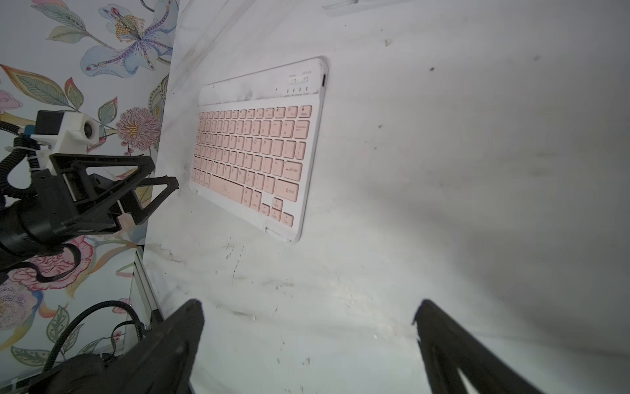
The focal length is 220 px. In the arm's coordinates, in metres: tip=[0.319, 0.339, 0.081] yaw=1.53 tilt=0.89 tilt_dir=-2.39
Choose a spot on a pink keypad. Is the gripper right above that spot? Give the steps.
Pink keypad: pixel (255, 150)
Going straight down, the gripper lands at: (375, 282)
Offset right in the image ≈ -0.132 m
Offset up in the image ≈ 0.106 m
Image right, in the arm's axes = (cos(yaw), sin(yaw)) = (cos(1.53), sin(1.53)) = (0.041, 0.999)
Image up, in the arm's axes = (-sin(yaw), cos(yaw)) = (-0.999, 0.041)
Move = offset right * image right + offset up * image up = -0.132 * (0.041, 0.999) + 0.106 * (-0.999, 0.041) = (-0.111, -0.128) m
Target = tip + move = (0.319, 0.339) + (-0.111, -0.128) = (0.208, 0.211) m
Distance to move = sqrt((-0.111)^2 + (-0.128)^2) = 0.169 m
Lined up (within 0.02 m)? 0.169 >= 0.02, so no
